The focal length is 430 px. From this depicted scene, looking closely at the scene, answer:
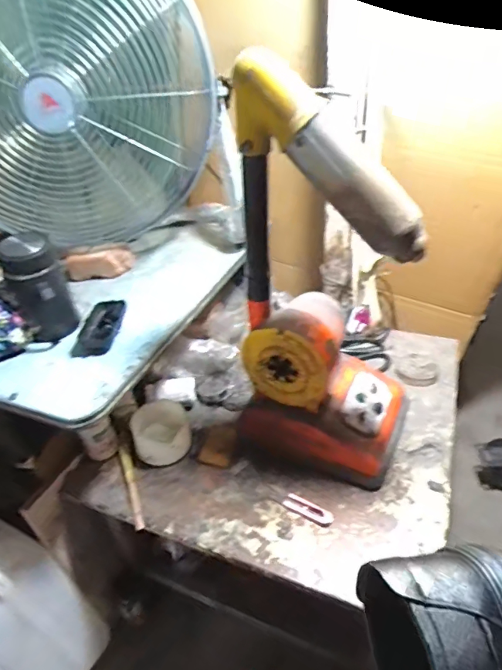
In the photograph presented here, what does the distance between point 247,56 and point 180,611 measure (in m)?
0.974

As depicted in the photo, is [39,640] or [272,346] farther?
[39,640]

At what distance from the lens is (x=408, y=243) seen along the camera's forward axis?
0.463 metres

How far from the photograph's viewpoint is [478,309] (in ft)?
2.943

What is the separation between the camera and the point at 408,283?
3.072 ft

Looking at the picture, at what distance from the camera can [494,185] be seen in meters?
0.756

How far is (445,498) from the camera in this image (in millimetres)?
607

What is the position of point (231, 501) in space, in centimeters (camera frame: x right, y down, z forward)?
(-2.9, 24.2, 62.7)

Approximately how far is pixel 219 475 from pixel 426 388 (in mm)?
398

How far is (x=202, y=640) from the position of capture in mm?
881

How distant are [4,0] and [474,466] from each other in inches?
51.89

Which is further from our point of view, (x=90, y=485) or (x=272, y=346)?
(x=90, y=485)

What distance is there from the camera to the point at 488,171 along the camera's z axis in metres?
0.746

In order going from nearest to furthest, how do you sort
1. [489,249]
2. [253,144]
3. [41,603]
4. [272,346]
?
[253,144] < [272,346] < [41,603] < [489,249]

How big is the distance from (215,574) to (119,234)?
690 millimetres

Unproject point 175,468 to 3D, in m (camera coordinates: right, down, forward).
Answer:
(-0.120, 0.210, 0.680)

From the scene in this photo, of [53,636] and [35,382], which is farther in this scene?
[53,636]

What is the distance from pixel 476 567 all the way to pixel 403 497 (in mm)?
347

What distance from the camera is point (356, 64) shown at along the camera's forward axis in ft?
2.223

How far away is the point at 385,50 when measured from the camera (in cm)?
66.9

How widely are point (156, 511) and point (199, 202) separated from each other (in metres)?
0.670

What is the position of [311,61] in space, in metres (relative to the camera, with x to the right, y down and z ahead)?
(0.106, -0.479, 0.757)

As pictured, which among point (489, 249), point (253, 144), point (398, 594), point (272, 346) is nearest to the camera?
point (398, 594)
